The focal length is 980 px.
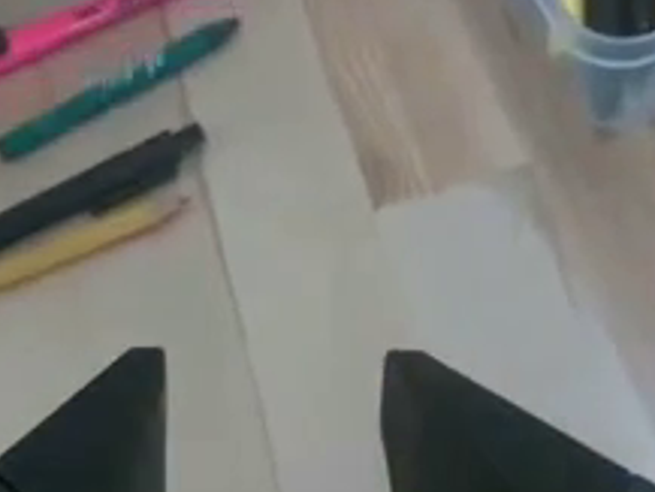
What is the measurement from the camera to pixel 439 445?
0.09 m

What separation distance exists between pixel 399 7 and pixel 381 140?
49 mm

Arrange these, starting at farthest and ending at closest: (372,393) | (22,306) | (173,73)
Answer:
(173,73)
(22,306)
(372,393)

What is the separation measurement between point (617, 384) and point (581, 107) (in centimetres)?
8.1

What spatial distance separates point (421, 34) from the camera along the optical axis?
0.30 m

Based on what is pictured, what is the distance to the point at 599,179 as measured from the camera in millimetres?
273

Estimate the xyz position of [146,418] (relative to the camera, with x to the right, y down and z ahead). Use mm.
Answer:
(-16, 15, 86)

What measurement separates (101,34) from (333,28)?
0.266 feet

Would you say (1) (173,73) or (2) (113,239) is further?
(1) (173,73)

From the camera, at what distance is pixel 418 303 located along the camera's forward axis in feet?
0.87

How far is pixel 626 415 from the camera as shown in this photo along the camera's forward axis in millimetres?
244

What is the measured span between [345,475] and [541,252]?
77 millimetres

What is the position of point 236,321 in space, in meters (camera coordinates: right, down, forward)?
(-0.026, 0.021, 0.272)

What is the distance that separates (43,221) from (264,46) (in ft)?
0.29

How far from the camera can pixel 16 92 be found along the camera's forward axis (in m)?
0.32

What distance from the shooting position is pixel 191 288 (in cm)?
27.9

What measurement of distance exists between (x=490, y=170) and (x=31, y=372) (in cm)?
14.1

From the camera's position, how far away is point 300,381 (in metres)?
0.26

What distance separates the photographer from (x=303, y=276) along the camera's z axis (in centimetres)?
27.5

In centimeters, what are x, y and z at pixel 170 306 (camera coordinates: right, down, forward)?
(-4.5, 1.7, 27.7)

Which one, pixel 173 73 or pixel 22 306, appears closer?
pixel 22 306

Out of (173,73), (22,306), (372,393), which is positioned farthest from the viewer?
(173,73)
